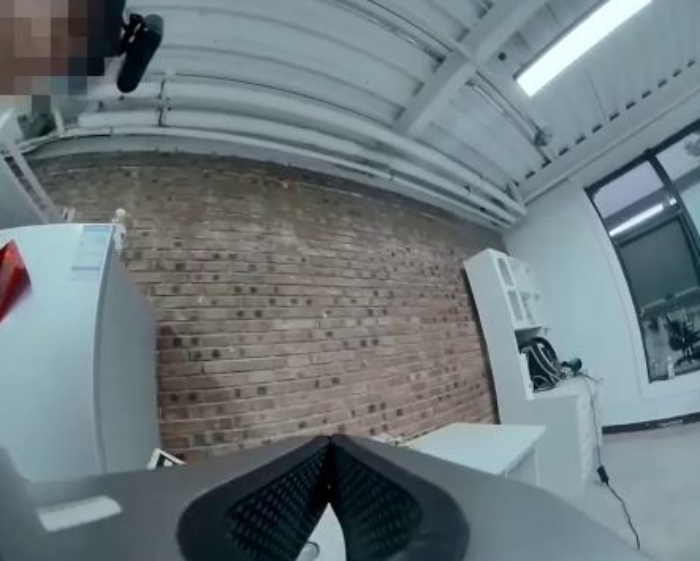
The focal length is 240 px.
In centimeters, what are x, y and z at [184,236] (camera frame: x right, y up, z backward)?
(-79.3, 23.6, -101.3)

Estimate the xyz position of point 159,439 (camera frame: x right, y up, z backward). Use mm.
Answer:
(-682, -548, -578)

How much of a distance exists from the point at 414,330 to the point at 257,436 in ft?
3.483

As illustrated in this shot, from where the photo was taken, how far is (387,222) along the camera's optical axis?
173.9cm

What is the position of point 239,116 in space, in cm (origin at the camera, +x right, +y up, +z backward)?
(-58.3, 93.1, -114.6)

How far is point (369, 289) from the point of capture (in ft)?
4.619

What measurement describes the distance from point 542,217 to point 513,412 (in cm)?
211.9

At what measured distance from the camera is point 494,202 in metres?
2.311

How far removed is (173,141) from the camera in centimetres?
116.4

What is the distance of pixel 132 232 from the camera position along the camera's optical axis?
89.5 cm

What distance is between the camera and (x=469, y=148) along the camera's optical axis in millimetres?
2016

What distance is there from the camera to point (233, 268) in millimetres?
1068

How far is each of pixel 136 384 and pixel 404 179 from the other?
1.974m

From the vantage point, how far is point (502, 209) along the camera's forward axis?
2.329m

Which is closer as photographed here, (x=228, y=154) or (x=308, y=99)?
(x=228, y=154)

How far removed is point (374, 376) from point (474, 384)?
34.56 inches

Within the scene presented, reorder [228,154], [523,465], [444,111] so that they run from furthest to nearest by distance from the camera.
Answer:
1. [444,111]
2. [228,154]
3. [523,465]

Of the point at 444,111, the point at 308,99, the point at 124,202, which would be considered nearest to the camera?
the point at 124,202

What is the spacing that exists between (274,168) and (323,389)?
136.3 cm

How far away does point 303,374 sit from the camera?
1014mm

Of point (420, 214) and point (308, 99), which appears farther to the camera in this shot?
point (420, 214)

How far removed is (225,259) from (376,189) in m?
1.279
